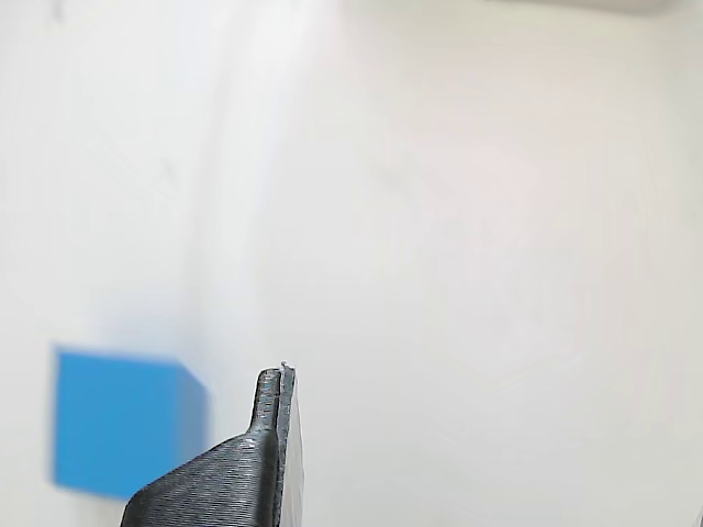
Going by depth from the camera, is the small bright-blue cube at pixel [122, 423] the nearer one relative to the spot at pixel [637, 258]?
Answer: Yes
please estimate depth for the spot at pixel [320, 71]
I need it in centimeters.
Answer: 33.8 cm
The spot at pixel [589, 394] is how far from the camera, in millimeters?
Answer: 293 mm
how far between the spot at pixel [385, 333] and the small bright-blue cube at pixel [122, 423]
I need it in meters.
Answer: 0.114 m
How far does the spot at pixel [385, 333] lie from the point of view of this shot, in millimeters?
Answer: 299 mm
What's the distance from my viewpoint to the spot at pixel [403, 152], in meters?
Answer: 0.325 m
